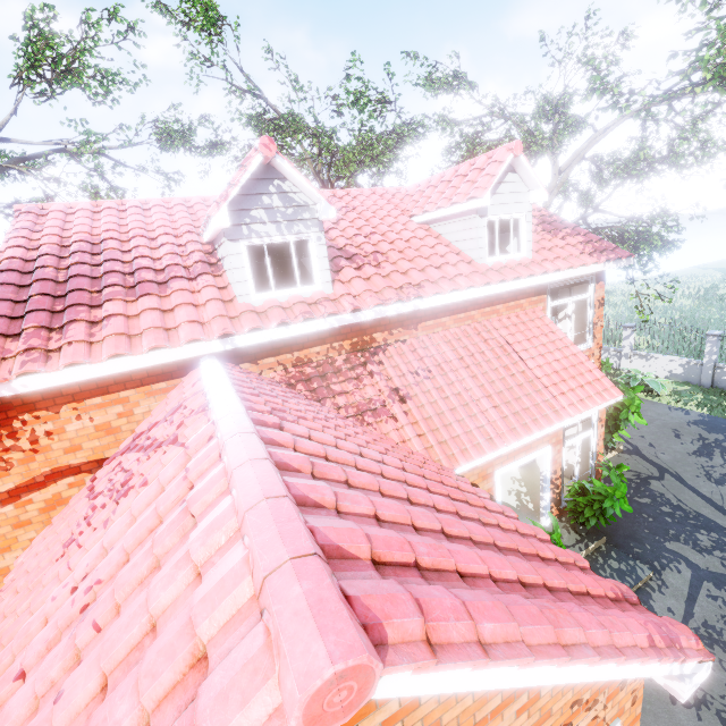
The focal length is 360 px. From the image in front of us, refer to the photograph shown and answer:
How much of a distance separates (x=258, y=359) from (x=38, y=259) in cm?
475

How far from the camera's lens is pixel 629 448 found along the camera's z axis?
1245 centimetres

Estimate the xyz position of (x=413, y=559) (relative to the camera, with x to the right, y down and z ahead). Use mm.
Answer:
(328, 1278, 2357)

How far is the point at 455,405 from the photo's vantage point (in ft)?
25.6

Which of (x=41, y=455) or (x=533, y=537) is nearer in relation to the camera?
(x=533, y=537)

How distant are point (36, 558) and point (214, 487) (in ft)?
14.6

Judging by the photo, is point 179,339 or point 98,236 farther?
point 98,236

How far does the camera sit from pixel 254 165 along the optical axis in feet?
20.5

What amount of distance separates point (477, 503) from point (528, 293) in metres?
7.25

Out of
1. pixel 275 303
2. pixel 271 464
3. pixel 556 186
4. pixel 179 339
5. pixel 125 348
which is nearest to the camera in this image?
pixel 271 464

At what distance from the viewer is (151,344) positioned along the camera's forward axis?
19.0 ft

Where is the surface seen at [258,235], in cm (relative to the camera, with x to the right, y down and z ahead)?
(-196, -239, 679)

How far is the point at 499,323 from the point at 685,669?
25.0 feet

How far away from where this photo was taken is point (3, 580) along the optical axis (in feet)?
18.3

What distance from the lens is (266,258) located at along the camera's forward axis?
23.6 ft

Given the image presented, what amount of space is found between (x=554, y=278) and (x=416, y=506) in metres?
8.46

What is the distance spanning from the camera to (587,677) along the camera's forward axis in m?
2.31

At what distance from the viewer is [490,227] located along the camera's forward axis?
960 centimetres

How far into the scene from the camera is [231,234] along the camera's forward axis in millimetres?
6598

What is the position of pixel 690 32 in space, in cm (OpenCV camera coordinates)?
(601, -607, 666)

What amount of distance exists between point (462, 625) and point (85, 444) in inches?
270

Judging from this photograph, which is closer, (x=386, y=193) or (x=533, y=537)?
(x=533, y=537)

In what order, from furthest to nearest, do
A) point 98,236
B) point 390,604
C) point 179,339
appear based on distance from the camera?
point 98,236
point 179,339
point 390,604
